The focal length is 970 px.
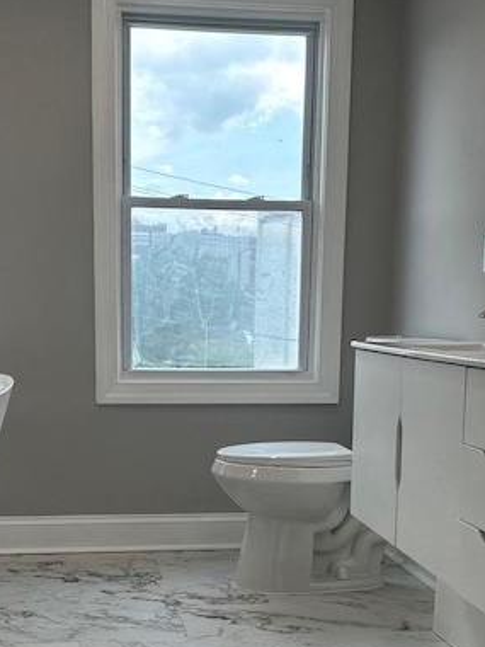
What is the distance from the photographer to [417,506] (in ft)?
7.83

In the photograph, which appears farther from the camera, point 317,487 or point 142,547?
point 142,547

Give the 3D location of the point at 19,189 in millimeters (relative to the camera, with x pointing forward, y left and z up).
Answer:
(3729, 843, 498)

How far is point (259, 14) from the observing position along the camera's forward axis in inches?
154

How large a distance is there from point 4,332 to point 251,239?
1048 mm

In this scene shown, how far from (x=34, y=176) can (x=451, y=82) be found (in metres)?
1.54

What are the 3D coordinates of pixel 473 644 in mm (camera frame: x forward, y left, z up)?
(2674, -651, -900)

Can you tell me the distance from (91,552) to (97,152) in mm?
1545

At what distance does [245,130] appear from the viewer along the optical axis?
398cm

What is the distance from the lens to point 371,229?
13.1ft

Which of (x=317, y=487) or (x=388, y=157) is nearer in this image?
(x=317, y=487)

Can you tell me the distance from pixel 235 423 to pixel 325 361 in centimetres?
44

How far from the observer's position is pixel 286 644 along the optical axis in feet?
9.13

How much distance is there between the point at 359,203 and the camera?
3987mm

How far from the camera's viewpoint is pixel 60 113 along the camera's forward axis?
3.76 m

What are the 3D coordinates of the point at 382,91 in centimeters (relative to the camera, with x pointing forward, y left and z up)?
(398, -54, 90)

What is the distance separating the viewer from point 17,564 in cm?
358

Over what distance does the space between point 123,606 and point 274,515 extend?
59cm

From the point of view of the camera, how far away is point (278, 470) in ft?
10.3

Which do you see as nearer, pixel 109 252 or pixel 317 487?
pixel 317 487

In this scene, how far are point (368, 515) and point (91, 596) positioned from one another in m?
1.06
